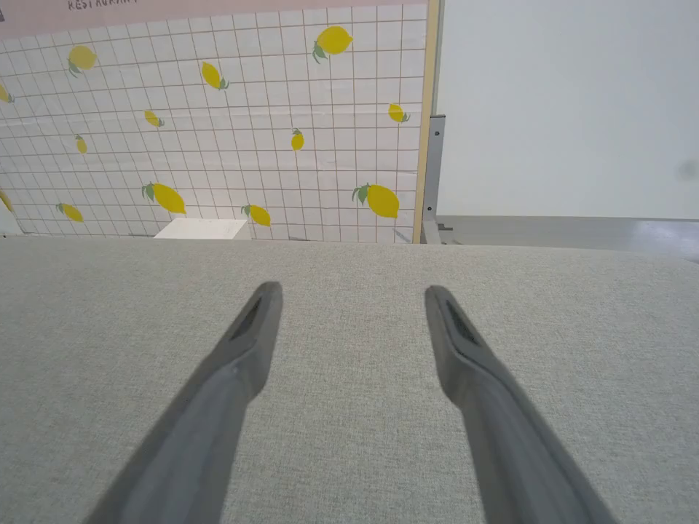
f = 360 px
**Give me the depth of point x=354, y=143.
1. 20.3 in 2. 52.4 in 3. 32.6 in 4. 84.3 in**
3

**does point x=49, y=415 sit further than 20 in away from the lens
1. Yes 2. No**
2

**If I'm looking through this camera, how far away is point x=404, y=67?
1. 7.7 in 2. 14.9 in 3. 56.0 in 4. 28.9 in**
4

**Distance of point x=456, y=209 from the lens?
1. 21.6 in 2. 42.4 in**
2

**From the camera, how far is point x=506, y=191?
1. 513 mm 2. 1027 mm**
2

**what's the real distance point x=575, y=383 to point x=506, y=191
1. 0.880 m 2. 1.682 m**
1

